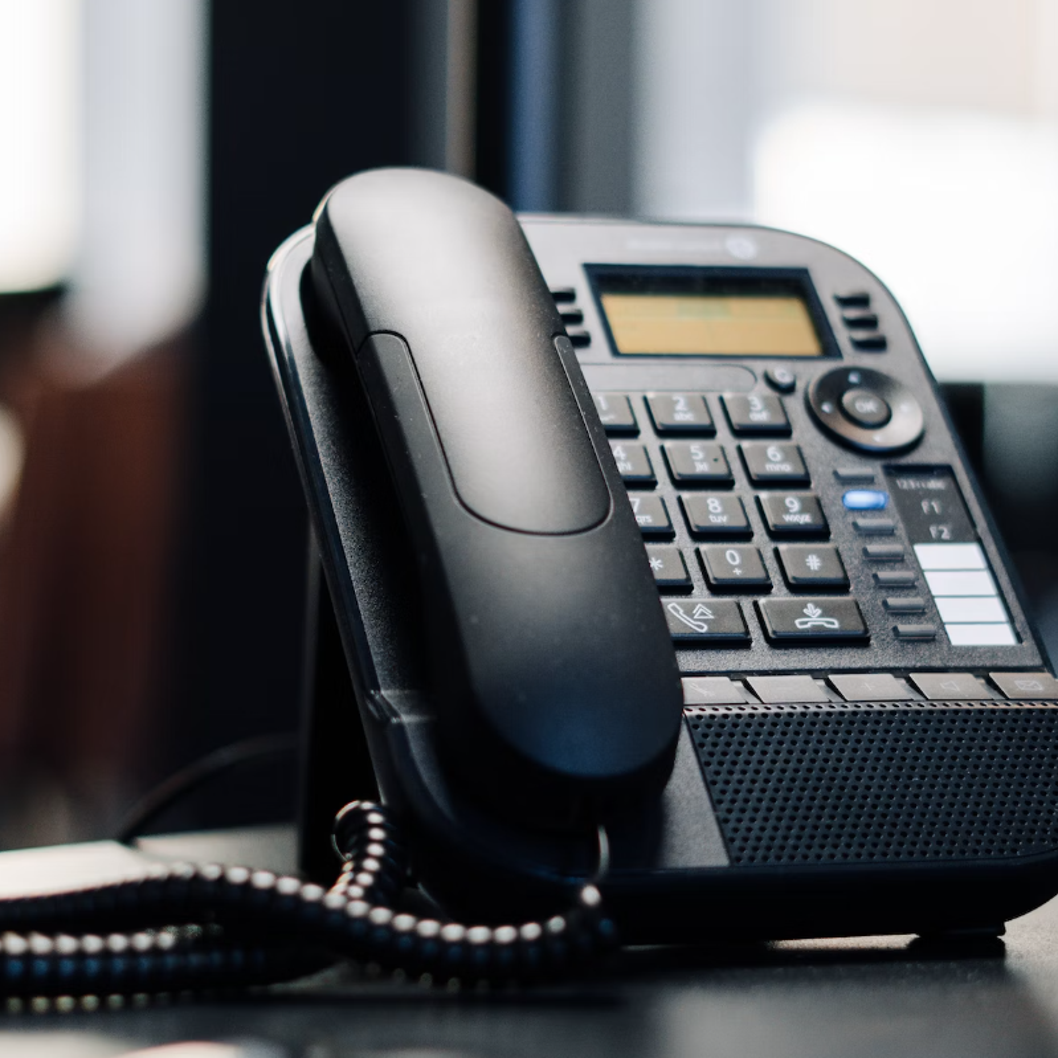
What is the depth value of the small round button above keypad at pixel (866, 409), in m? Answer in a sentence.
Seen from the camera, the small round button above keypad at pixel (866, 409) lies at a depth of 0.746 metres.

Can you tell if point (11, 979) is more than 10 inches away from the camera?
yes

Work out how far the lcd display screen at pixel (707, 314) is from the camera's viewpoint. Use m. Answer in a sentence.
From where the picture was taken, the lcd display screen at pixel (707, 314) is about 0.755 metres away.

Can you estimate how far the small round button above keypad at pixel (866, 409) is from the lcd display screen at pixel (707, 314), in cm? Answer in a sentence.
Between the lcd display screen at pixel (707, 314) and the small round button above keypad at pixel (866, 409), the distance is 4.8 centimetres.

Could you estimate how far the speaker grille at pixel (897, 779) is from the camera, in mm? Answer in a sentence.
The speaker grille at pixel (897, 779) lies at roughly 663 millimetres from the camera.

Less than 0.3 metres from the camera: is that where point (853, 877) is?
no

